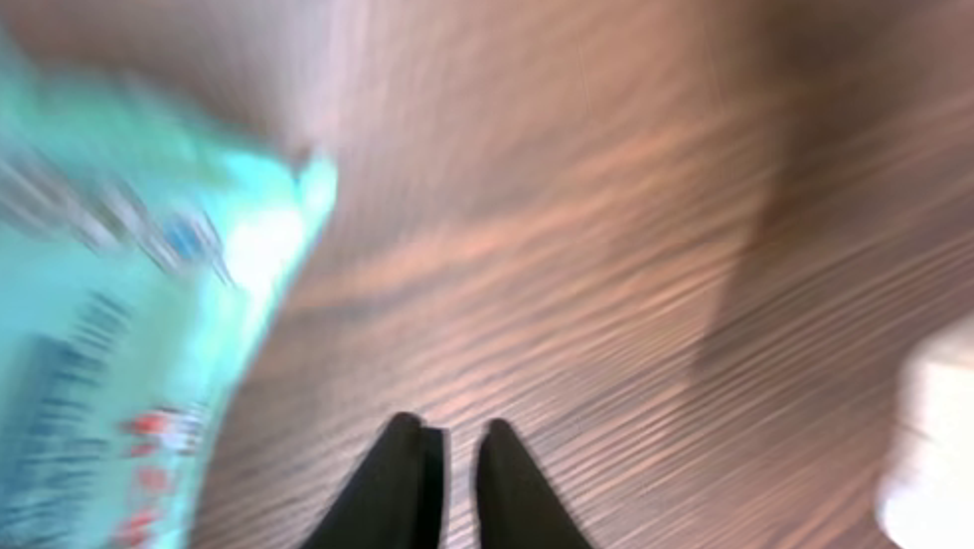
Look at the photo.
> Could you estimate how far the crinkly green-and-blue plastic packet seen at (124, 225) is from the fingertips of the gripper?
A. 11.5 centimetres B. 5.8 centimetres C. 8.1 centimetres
C
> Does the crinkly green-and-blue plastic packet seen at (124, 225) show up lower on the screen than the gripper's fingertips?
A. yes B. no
B
